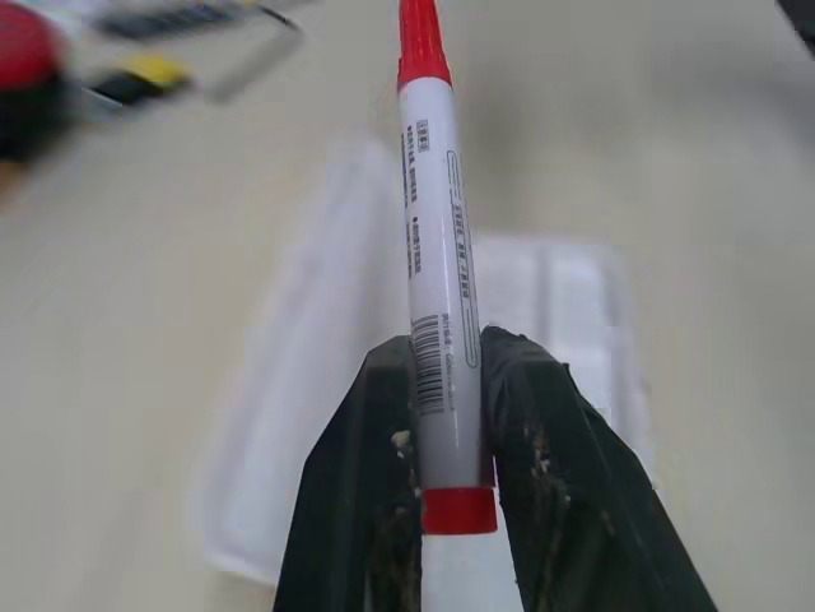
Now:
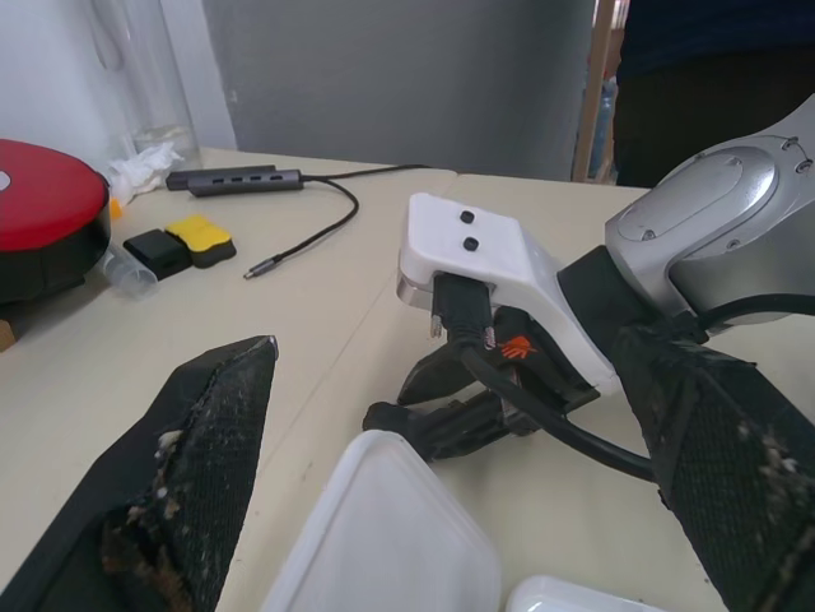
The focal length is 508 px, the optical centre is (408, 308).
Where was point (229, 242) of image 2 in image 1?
[187, 75]
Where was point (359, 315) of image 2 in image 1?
[324, 117]
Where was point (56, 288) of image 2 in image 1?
[47, 127]
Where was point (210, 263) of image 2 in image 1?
[177, 96]
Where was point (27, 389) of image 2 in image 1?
[55, 211]
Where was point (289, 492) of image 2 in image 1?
[299, 236]
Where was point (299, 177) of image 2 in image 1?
[238, 10]
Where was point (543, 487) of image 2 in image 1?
[484, 202]
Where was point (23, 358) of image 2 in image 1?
[39, 191]
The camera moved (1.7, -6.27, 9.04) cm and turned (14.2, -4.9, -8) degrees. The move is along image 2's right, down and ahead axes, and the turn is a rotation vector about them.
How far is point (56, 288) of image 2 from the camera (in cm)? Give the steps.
In image 1: (47, 127)
Lens distortion: small
Without the rotation = (47, 127) rotated by (-14.2, 4.9, 8) degrees = (145, 226)
Shift in x = 145 - 56 = 89 px
Pixels from centre = 145 - 408 = -263 px
Depth = (focal length · move right - pixels from centre · move ahead) / shift = (508 · 1.7 - (-263) · 9.04) / 89 = (863.6 - (-2377.52)) / 89 = 3241.12 / 89 = 36.4 cm
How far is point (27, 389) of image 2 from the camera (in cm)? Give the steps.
In image 1: (55, 211)
Lens distortion: small
Without the rotation = (55, 211) rotated by (-14.2, 4.9, 8) degrees = (131, 298)
Shift in x = 131 - 27 = 104 px
Pixels from centre = 131 - 408 = -277 px
Depth = (focal length · move right - pixels from centre · move ahead) / shift = (508 · 1.7 - (-277) · 9.04) / 104 = (863.6 - (-2504.08)) / 104 = 3367.68 / 104 = 32.4 cm
